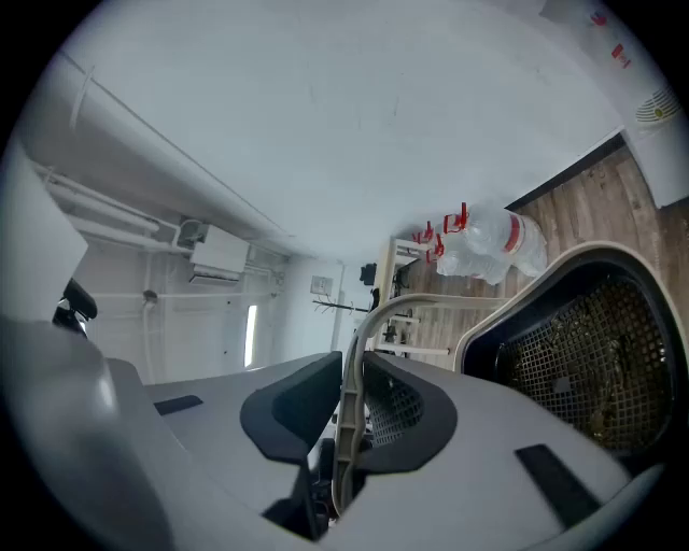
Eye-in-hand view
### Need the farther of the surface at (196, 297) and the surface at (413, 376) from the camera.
surface at (196, 297)

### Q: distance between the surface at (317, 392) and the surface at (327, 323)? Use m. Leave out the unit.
3.24

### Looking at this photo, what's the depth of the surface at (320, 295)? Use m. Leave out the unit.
3.20

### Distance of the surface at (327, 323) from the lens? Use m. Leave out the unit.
3.15

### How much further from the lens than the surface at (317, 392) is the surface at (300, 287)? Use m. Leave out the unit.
3.13

